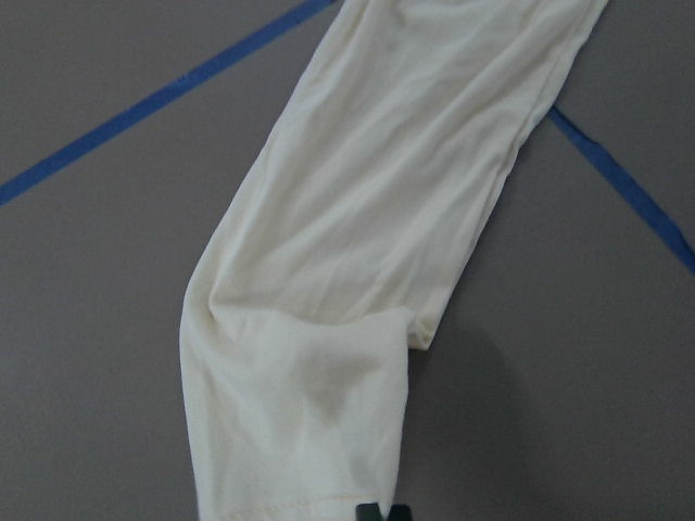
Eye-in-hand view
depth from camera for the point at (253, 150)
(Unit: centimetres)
24.2 cm.
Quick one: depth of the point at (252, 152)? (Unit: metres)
0.242 m.
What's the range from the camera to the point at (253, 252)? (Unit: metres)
0.219 m.
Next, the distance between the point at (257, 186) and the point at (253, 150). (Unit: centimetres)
2.3 cm.
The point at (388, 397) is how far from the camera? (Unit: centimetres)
18.3 cm.
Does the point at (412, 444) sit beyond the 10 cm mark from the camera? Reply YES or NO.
YES.
